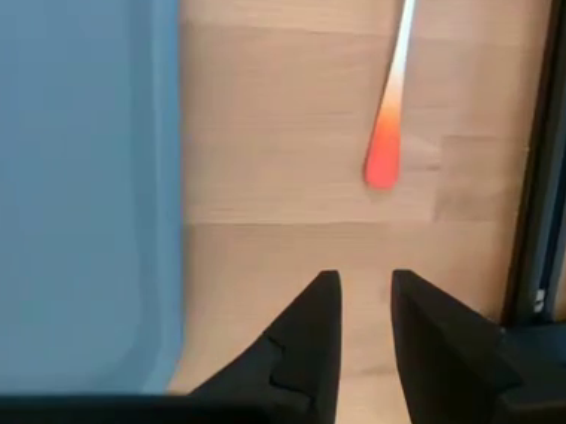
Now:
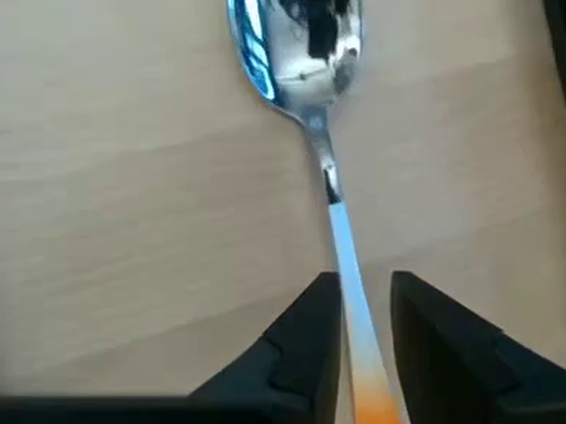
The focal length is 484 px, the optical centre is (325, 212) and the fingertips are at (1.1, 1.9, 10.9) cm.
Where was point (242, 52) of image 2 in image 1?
out of view
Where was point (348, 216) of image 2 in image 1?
[414, 5]
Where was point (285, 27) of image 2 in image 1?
out of view
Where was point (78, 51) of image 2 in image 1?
out of view
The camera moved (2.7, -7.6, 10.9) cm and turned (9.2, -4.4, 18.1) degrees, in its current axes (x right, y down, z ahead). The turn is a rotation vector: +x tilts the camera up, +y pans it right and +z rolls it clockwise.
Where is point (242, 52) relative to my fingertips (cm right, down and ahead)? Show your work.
In image 1: out of view, so can't triangulate
Depth by eye ≈ 12.1 cm
Right of the camera = (x − centre x) × depth / focal length = (242 − 325) × 12.1 / 484 = -2.1 cm
Down from the camera = (y − centre y) × depth / focal length = (52 − 212) × 12.1 / 484 = -4.0 cm
Offset = (right, down, depth) − fingertips = (-2.1, -4.0, 12.1) − (1.1, 1.9, 10.9) = (-3.2, -5.9, 1.2) cm
Would the fingertips close on that exact spot? no
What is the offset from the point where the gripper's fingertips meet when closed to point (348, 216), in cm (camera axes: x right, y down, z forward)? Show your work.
In image 1: (414, 5)
Lens distortion: small
With the camera's turn undone = (414, 5) rotated by (-9.2, 4.4, -18.1) degrees = (392, 67)
Disparity in y = 67 − 216 = -149 px
Pixels from centre = 67 − 212 = -145 px
Depth = (focal length × move down − pixels from centre × move ahead) / disparity = (484 × (-7.6) − (-145) × 10.9) / (-149) = (-3678.4 − (-1580.5)) / (-149) = -2097.9 / (-149) = 14.1 cm
Right of the camera = (x − centre x) × depth / focal length = (348 − 325) × 14.1 / 484 = 0.7 cm
Down from the camera = (y − centre y) × depth / focal length = (216 − 212) × 14.1 / 484 = 0.1 cm
Offset = (right, down, depth) − fingertips = (0.7, 0.1, 14.1) − (1.1, 1.9, 10.9) = (-0.4, -1.8, 3.2) cm
Would the fingertips close on that exact spot? no
